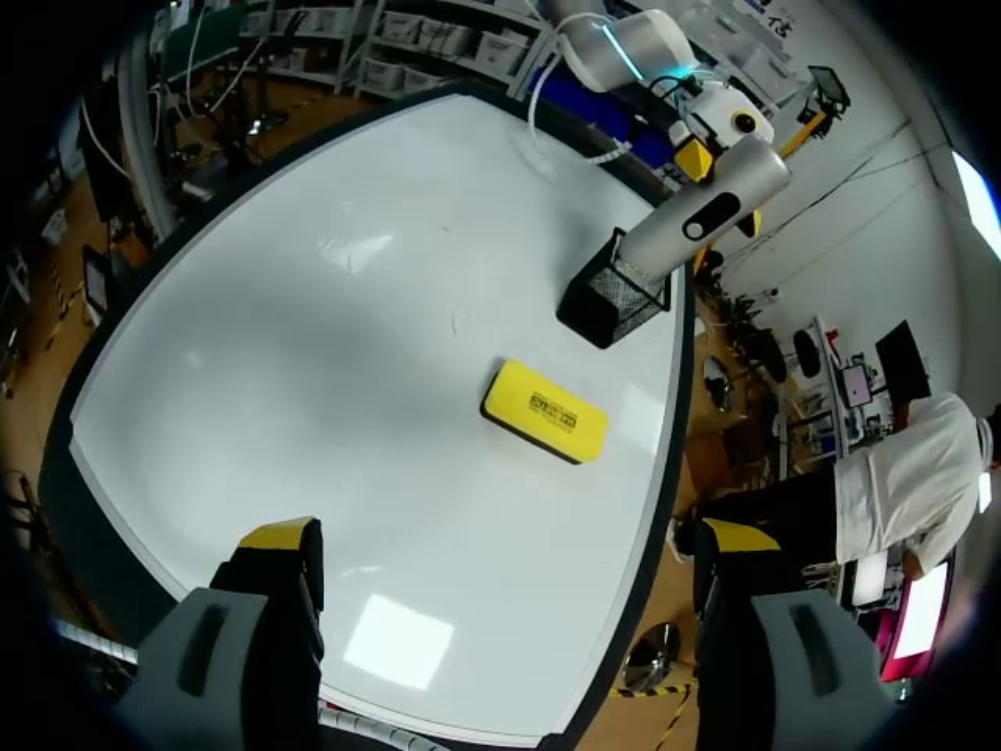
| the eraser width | 54 millimeters |
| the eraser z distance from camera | 274 millimeters |
